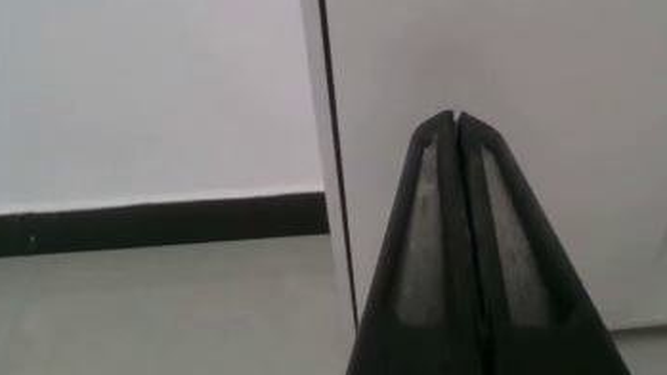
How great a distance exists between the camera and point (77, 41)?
2.194ft

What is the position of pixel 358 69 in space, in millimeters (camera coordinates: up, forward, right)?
(66, 347, 14)

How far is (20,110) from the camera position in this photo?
2.390 ft

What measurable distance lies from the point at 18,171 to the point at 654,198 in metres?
0.704

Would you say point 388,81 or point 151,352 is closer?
point 388,81

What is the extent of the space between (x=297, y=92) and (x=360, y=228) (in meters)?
0.309

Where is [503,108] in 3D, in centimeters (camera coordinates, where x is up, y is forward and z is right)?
(4.9, 37.3, 10.4)

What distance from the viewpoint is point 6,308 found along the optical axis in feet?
2.716

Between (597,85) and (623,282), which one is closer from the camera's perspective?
(597,85)

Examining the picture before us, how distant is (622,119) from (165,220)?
23.88 inches

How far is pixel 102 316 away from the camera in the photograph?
0.806 m

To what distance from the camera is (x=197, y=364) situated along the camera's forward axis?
0.750 metres

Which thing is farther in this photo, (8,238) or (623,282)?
(8,238)

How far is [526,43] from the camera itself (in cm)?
34.2

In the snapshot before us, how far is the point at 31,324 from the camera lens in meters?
0.810

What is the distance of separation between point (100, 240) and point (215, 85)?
29.1 cm

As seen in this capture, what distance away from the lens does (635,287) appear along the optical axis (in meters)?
0.523
